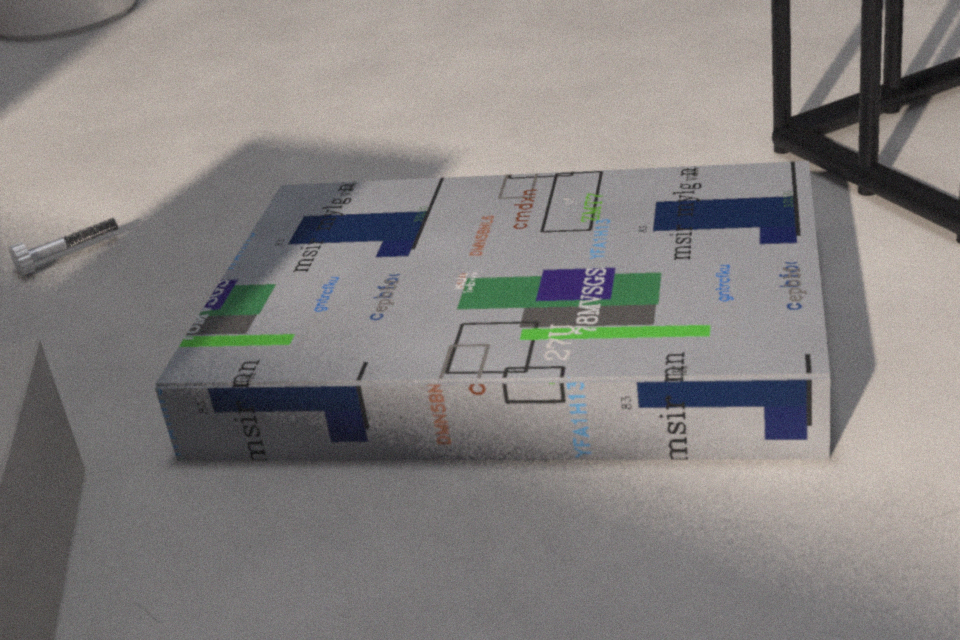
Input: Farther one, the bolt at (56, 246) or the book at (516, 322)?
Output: the bolt
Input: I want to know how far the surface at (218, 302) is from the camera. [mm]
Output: around 394mm
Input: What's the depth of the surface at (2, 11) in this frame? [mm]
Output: around 714mm
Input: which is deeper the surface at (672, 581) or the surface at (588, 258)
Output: the surface at (588, 258)
